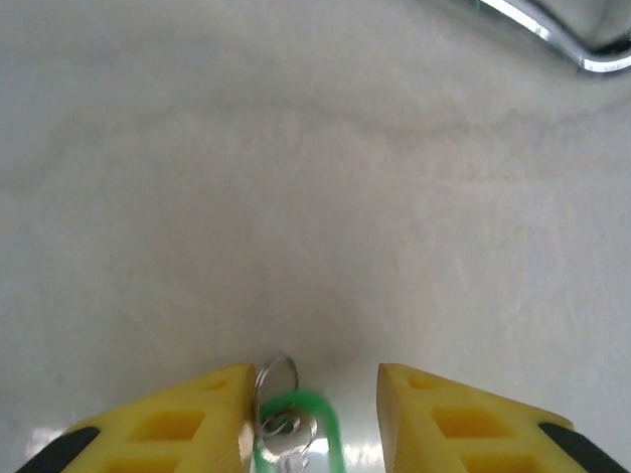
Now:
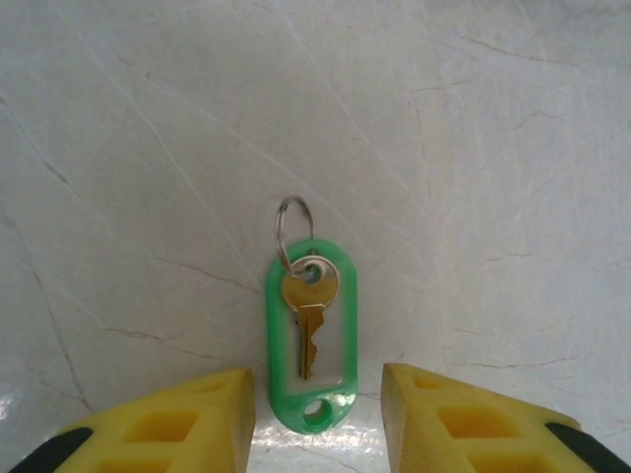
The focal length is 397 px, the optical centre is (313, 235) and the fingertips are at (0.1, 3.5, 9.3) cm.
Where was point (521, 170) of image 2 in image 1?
[508, 286]
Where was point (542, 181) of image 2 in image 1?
[532, 292]
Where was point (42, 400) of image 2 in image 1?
out of view
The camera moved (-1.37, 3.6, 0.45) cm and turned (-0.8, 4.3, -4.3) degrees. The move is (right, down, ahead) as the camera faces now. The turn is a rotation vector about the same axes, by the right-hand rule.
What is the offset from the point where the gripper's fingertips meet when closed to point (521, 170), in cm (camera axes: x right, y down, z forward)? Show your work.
In image 1: (508, 286)
Lens distortion: small
Corrected for the turn = (508, 286) rotated by (0.8, -4.3, 4.3) degrees = (468, 292)
Shift in y = 292 - 170 = 122 px
Pixels from centre = 292 - 235 = 57 px
Depth = (focal length · move down - pixels from centre · move ahead) / shift = (397 · 3.6 - 57 · 0.45) / 122 = (1429.2 - 25.65) / 122 = 1403.55 / 122 = 11.5 cm
Right of the camera = (x - centre x) · depth / focal length = (521 - 313) · 11.5 / 397 = 6.0 cm
Down from the camera = (y - centre y) · depth / focal length = (170 - 235) · 11.5 / 397 = -1.9 cm
Offset = (right, down, depth) - fingertips = (6.0, -1.9, 11.5) - (0.1, 3.5, 9.3) = (5.9, -5.4, 2.2) cm
Between the fingers? no
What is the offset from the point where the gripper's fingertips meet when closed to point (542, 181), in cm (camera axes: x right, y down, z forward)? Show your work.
In image 1: (532, 292)
Lens distortion: small
Corrected for the turn = (532, 292) rotated by (0.8, -4.3, 4.3) degrees = (490, 299)
Shift in y = 299 - 181 = 118 px
Pixels from centre = 299 - 235 = 64 px
Depth = (focal length · move down - pixels from centre · move ahead) / shift = (397 · 3.6 - 64 · 0.45) / 118 = (1429.2 - 28.8) / 118 = 1400.4 / 118 = 11.9 cm
Right of the camera = (x - centre x) · depth / focal length = (542 - 313) · 11.9 / 397 = 6.9 cm
Down from the camera = (y - centre y) · depth / focal length = (181 - 235) · 11.9 / 397 = -1.6 cm
Offset = (right, down, depth) - fingertips = (6.9, -1.6, 11.9) - (0.1, 3.5, 9.3) = (6.8, -5.1, 2.6) cm
Between the fingers? no
